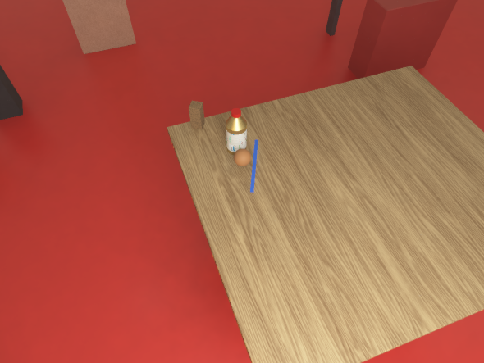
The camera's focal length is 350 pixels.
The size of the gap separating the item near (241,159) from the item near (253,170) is 0.014 m.
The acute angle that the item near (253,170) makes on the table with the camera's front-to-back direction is 4 degrees.
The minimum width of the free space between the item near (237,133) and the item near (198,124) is 0.115 m.
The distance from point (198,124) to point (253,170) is 0.268 m.
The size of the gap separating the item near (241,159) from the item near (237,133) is 0.008 m.
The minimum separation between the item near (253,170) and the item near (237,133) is 0.026 m.
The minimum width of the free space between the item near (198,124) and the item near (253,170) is 0.191 m.
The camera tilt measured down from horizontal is 52 degrees.
